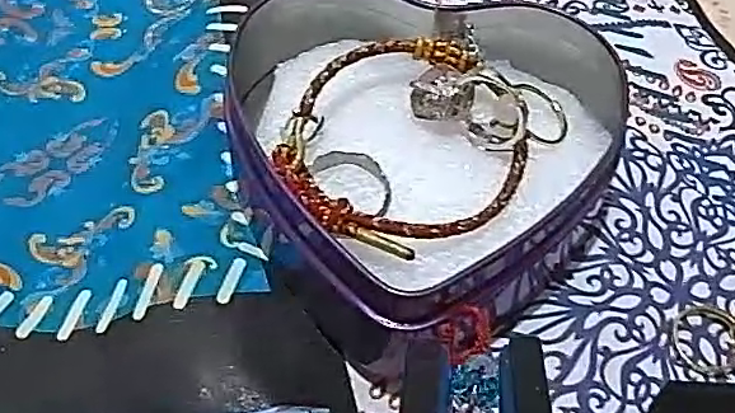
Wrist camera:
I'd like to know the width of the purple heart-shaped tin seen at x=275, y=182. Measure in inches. 3.3in
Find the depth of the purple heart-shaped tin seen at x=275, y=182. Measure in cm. 16.2cm
